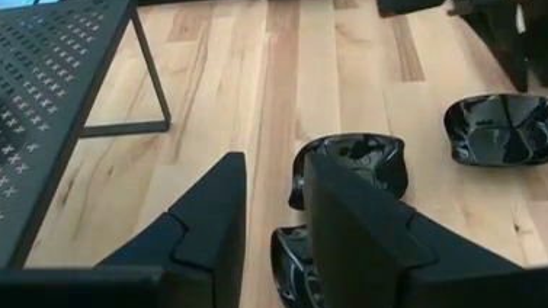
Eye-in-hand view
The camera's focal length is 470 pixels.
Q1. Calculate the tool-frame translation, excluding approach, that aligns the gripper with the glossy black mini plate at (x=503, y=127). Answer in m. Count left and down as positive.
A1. [-0.213, 0.103]

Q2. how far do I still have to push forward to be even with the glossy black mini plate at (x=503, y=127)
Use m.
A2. 0.261

